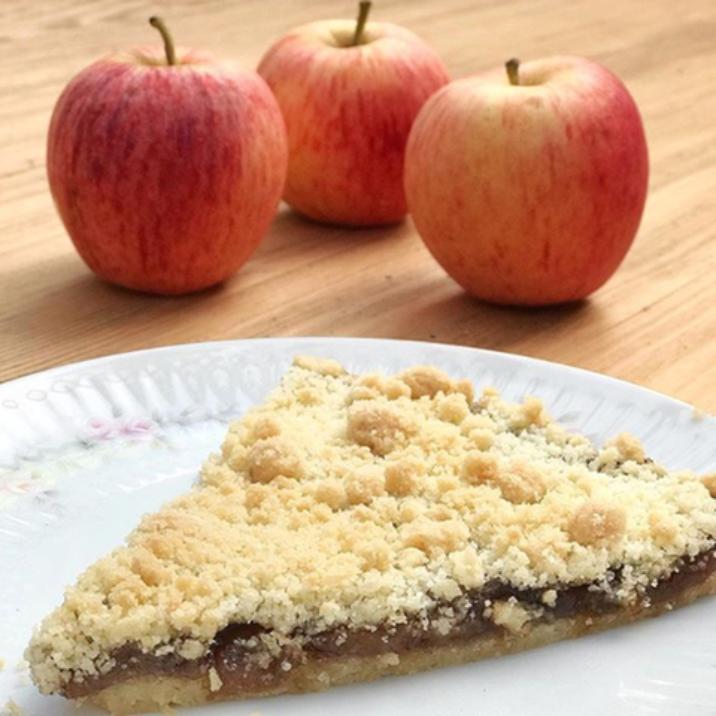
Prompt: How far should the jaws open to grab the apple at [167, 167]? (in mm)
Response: 71 mm.

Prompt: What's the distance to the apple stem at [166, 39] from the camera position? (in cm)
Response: 67.0 cm.

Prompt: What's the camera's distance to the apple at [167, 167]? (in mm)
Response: 658 mm.

